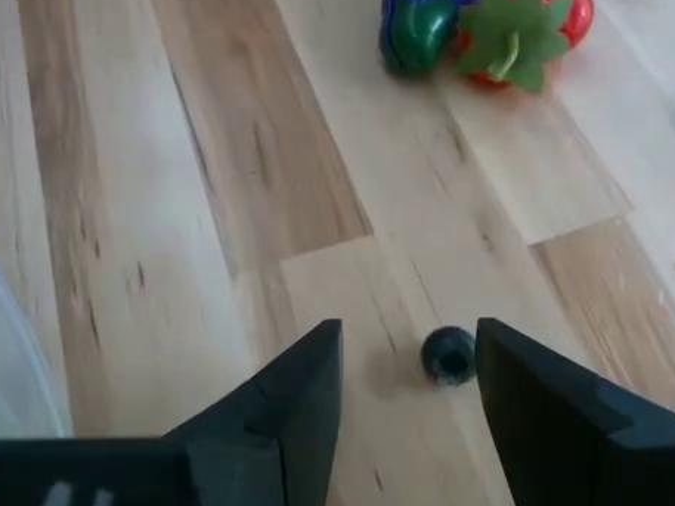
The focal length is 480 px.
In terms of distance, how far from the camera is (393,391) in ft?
0.41

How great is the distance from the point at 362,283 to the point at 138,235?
6.6cm

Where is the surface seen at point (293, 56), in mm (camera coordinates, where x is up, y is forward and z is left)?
(72, 177, 16)

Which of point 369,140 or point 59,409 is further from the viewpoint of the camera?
point 369,140

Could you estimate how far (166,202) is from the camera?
0.15 m

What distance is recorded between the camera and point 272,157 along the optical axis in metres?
0.16

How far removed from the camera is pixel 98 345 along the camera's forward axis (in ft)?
0.42

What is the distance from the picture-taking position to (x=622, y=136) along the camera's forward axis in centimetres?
17.0

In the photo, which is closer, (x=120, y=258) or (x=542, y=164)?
(x=120, y=258)

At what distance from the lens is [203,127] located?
160mm

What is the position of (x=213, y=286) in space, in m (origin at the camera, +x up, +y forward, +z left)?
(-0.009, 0.136, 0.034)

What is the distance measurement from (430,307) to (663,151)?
11.2 centimetres

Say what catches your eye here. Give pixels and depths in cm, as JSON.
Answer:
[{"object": "small dark berry", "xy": [448, 356], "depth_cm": 12.4}]

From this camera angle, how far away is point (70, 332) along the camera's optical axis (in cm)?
12.8

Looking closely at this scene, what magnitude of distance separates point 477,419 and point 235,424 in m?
0.08

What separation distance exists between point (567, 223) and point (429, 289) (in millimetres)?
54

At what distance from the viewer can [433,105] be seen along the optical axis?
0.17 meters

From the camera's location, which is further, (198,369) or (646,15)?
(646,15)
